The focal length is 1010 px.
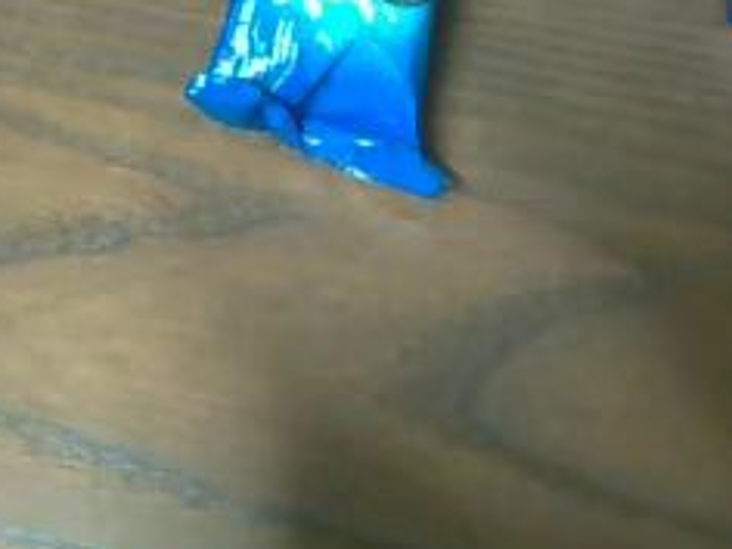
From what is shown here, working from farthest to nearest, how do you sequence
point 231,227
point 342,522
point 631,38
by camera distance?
point 631,38
point 231,227
point 342,522

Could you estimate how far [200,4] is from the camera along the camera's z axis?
0.244m

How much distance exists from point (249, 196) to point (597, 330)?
0.081m

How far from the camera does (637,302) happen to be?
0.723 ft

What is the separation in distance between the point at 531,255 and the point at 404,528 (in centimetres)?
6.5

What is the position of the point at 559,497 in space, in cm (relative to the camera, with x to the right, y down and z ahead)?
(3.9, 4.5, 20.4)

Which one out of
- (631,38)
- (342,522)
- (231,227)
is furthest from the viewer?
(631,38)

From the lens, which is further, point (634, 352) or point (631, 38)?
point (631, 38)

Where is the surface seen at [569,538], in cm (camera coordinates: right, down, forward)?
(4.0, 5.2, 20.2)

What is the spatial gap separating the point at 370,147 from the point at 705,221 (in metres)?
0.078

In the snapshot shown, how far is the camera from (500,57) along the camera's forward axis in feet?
0.793

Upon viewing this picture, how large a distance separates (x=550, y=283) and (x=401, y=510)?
0.193 feet

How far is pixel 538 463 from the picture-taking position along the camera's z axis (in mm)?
207

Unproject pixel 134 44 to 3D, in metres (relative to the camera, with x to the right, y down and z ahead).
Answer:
(-0.056, -0.055, 0.239)

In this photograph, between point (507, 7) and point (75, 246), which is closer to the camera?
point (75, 246)

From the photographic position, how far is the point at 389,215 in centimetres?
22.6

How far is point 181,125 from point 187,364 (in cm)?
5.8

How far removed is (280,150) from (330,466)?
73mm

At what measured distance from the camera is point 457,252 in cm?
22.3

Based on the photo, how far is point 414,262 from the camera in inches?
8.73

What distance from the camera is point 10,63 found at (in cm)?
23.6

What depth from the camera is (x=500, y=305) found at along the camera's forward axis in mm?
219

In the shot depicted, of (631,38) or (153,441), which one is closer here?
(153,441)
